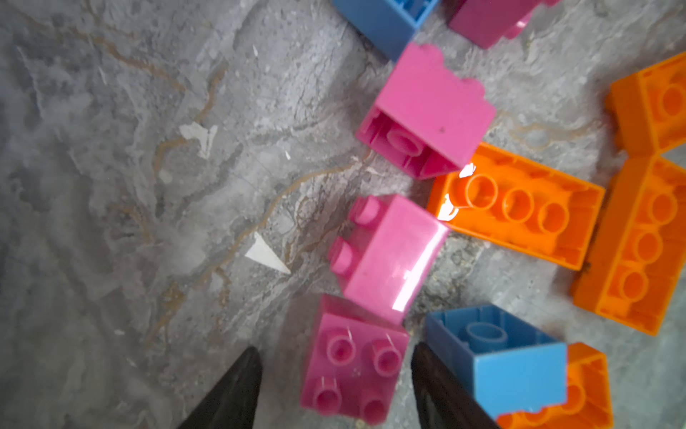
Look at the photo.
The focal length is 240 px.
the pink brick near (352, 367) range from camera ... 3.2 inches
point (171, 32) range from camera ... 3.4 inches
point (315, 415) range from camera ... 4.0 inches
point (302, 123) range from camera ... 3.7 inches
